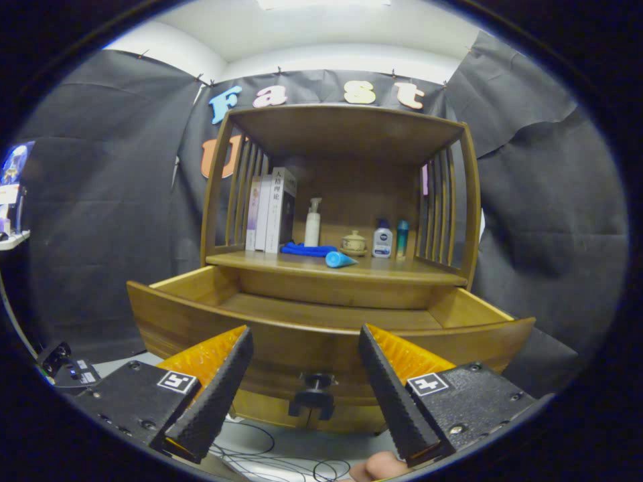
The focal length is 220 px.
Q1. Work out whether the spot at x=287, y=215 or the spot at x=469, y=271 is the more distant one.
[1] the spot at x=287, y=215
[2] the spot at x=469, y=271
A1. [1] the spot at x=287, y=215

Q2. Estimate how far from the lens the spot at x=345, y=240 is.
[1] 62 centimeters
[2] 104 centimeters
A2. [1] 62 centimeters

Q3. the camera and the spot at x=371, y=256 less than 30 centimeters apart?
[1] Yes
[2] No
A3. [2] No

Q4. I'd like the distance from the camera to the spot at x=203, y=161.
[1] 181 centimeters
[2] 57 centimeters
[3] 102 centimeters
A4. [3] 102 centimeters

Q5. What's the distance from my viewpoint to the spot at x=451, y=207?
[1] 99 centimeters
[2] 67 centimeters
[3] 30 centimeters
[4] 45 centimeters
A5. [4] 45 centimeters

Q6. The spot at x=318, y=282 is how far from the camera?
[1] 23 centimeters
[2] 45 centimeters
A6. [2] 45 centimeters

